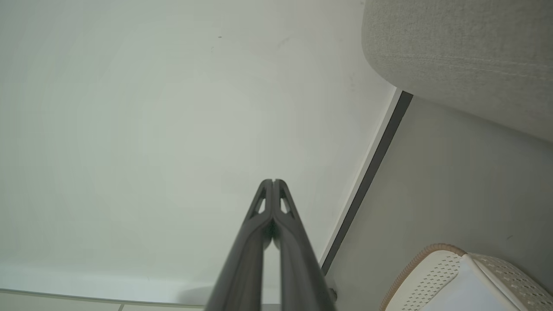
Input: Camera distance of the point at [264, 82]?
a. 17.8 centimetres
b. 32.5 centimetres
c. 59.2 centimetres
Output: c.
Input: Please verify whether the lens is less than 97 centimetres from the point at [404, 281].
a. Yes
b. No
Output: a.
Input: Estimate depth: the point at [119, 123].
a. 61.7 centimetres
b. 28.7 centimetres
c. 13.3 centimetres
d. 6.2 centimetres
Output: a.
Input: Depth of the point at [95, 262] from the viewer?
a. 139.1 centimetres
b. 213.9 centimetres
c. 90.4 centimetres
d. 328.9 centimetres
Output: c.
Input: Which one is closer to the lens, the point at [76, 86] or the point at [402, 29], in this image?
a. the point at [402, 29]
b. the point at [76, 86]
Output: a.
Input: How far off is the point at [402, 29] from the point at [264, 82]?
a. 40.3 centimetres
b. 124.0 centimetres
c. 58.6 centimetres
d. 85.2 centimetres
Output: a.
